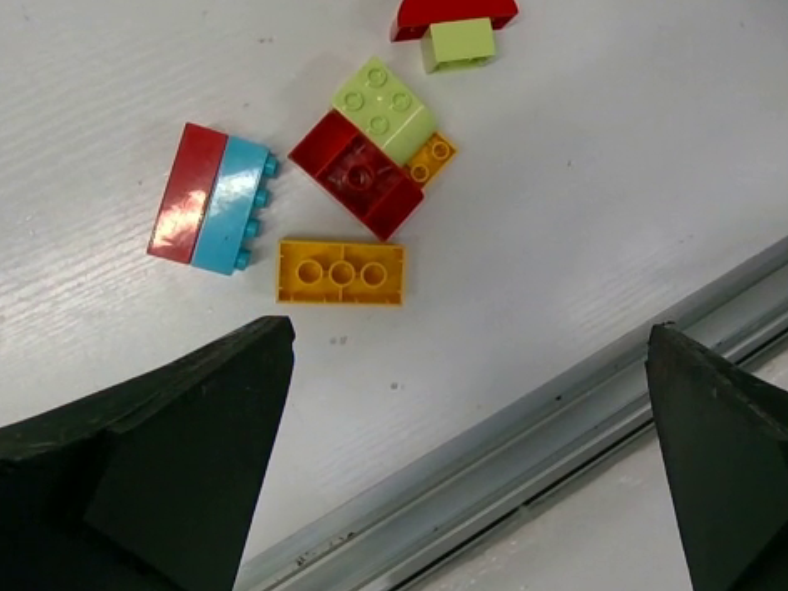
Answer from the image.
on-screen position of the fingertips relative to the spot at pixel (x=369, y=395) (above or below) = above
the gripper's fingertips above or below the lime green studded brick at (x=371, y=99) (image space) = below
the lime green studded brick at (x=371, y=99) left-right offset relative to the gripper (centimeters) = 5.3 left
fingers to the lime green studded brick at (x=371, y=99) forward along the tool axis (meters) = 0.177
